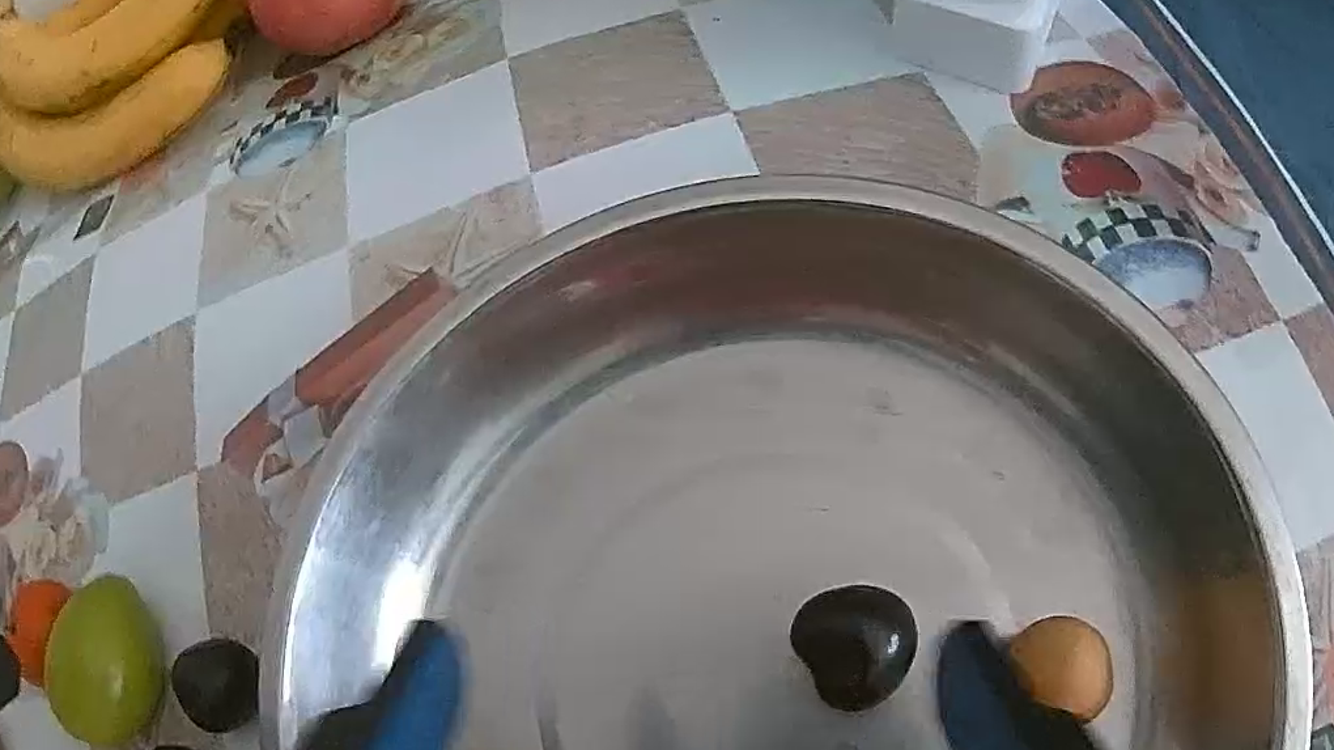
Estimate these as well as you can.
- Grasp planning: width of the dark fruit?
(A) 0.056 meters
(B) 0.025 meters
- (B)
